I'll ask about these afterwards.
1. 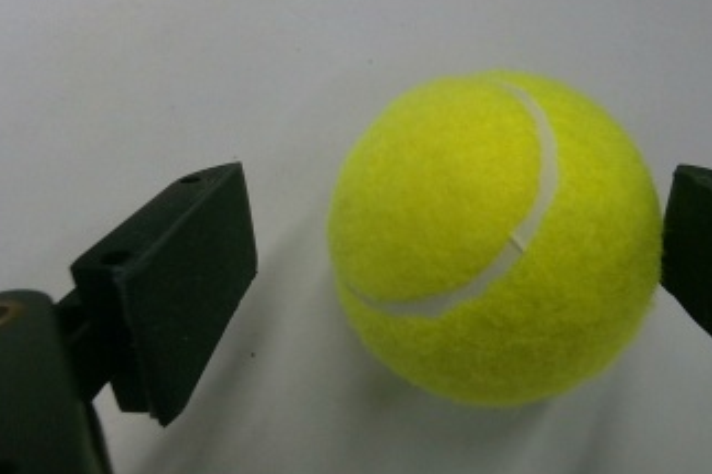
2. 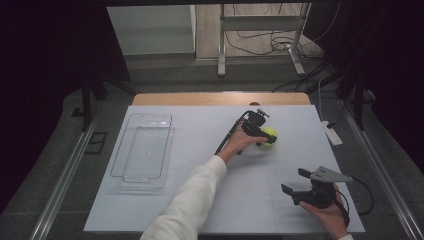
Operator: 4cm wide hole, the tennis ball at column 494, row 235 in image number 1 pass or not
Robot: Nope
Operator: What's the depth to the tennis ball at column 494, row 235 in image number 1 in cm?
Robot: The camera depth at the tennis ball at column 494, row 235 in image number 1 is 7.0cm.
